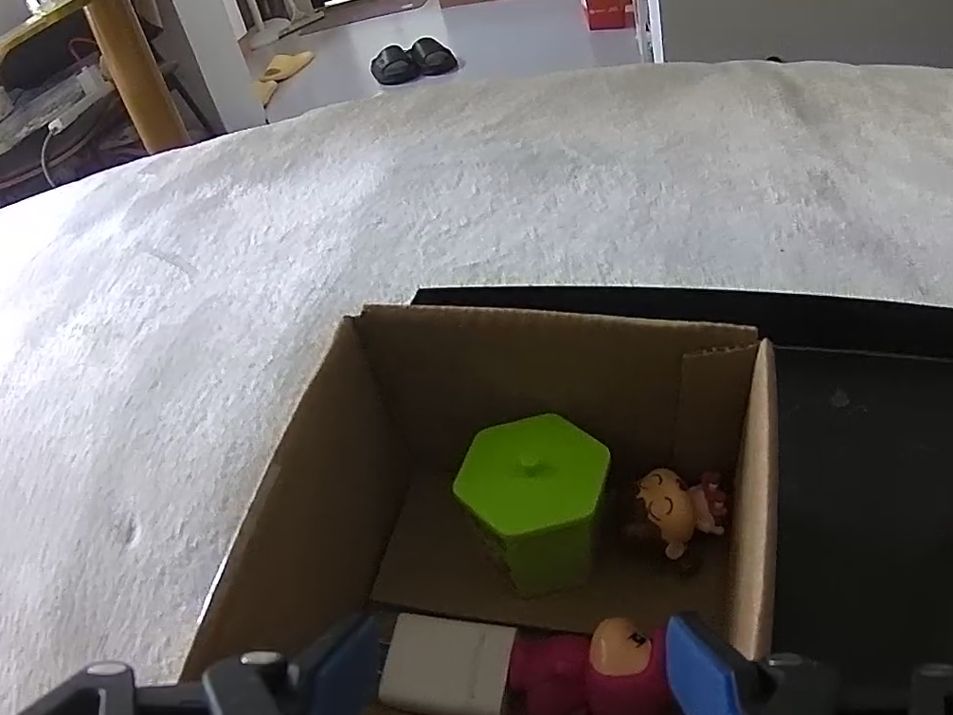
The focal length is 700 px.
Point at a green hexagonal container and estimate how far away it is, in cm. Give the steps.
Position in the image: (534, 500)
Opposite edges: (511, 581), (542, 414)
Apparent span = sqrt((542 - 511)^2 + (581 - 414)^2) = 170 px
Actual span ≈ 6.3 cm
Distance from the camera = focal length * actual span / apparent span = 700 * 6.3 / 170 = 25.9 cm
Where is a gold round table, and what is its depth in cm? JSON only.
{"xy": [133, 71], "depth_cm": 85.2}
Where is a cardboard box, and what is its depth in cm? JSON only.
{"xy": [307, 471], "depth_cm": 23.6}
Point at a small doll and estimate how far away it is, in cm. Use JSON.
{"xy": [672, 514], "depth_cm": 25.4}
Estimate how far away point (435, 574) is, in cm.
28.4
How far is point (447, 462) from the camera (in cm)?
30.6
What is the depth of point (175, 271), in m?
0.528
